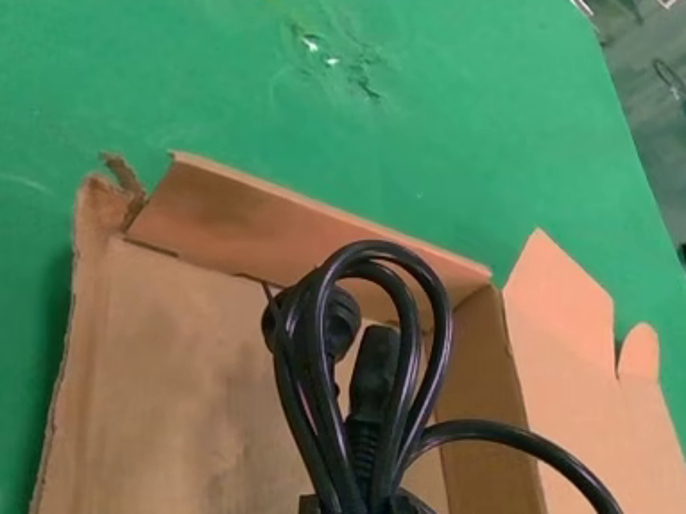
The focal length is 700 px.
Compare the depth of the surface at (285, 511) and the surface at (351, 76). Which is farther? Answer in JSON.
=> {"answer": "surface at (351, 76)"}
How far is the surface at (428, 187) from the surface at (351, 76), in centimeters? Answer in JSON.
=> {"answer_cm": 8.8}
How far away from the viewer does the surface at (162, 138) sit, in centimeters? Answer in JSON.
=> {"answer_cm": 33.7}
What is the distance between the camera and the surface at (428, 187), in centimeters? Answer in JSON.
=> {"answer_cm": 45.3}
What depth would a depth sensor at the camera report for the surface at (411, 9), in centimeters? Answer in JSON.
=> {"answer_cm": 55.3}
What's the depth to the surface at (674, 341), in centimeters? Answer in JSON.
=> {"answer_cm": 54.7}
